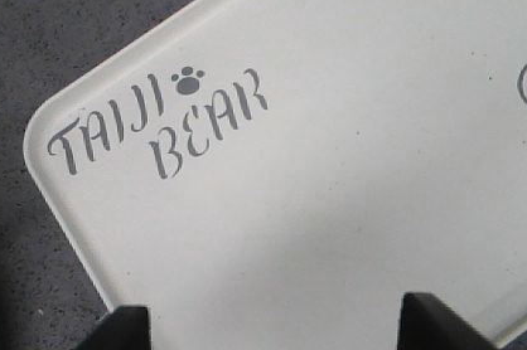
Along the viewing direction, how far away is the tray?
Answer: 0.349 meters
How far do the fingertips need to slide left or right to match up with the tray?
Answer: 0.068 meters right
